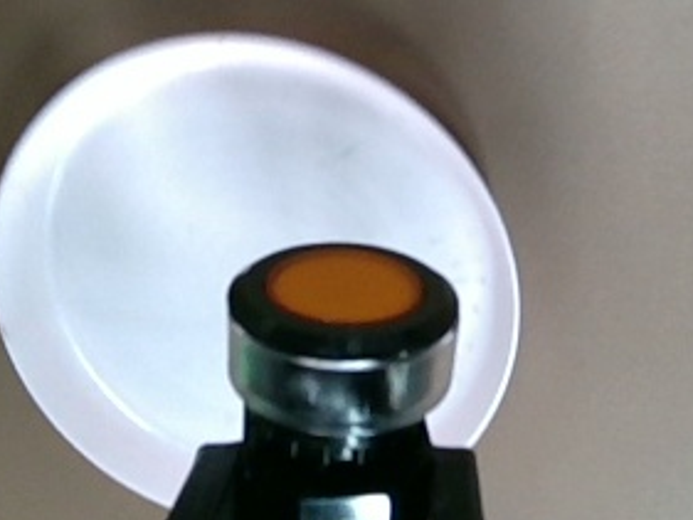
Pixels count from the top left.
**Where along the depth axis is the spot at pixel (x=141, y=513), counting from the camera, in cm?**
40.0 cm.

**Give me the range from the camera to the spot at pixel (x=499, y=104). [cm]**
30.8 cm.

**Is the camera closer to the spot at pixel (x=413, y=131) than to the spot at pixel (x=425, y=513)?**
No.

**please estimate depth for the spot at pixel (x=390, y=296)
[cm]**
14.6 cm.

**Relative to the spot at pixel (x=363, y=250), how far back does the spot at pixel (x=669, y=508) sit, in cm?**
20.1 cm.

